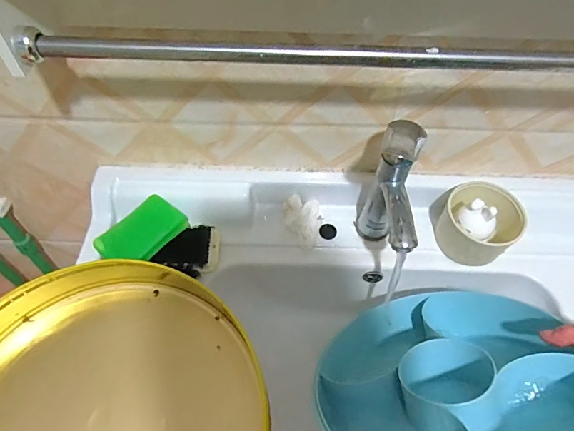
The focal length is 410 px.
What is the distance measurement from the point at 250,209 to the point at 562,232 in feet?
1.45

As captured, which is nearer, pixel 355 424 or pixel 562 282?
pixel 355 424

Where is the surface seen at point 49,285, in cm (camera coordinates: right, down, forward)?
(-27.0, 7.9, 46.7)

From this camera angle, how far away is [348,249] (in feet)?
1.89

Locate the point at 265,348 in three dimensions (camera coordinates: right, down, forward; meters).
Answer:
(-0.032, 0.194, 0.599)

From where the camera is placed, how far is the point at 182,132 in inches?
21.32

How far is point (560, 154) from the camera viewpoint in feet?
1.81

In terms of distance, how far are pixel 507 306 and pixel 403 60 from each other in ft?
1.04

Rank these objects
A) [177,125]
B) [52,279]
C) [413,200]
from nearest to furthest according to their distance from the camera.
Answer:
1. [52,279]
2. [177,125]
3. [413,200]

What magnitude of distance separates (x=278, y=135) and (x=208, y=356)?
28.6 cm

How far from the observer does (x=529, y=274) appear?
565 millimetres

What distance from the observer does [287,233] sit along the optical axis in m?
0.58

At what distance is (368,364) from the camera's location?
0.53 metres

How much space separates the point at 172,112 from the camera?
513mm

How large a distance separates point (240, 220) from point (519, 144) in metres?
0.39

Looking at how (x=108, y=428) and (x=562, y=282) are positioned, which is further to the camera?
(x=562, y=282)

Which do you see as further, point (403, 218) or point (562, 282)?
point (562, 282)

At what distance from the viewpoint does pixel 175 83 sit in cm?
47.7

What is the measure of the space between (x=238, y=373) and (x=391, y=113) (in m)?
0.35

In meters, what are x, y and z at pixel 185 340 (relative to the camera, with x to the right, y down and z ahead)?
(-0.115, 0.143, 0.467)

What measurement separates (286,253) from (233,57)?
0.950 ft

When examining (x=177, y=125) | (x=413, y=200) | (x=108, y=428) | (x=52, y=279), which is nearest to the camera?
(x=108, y=428)

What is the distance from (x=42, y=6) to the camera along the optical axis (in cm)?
38.1
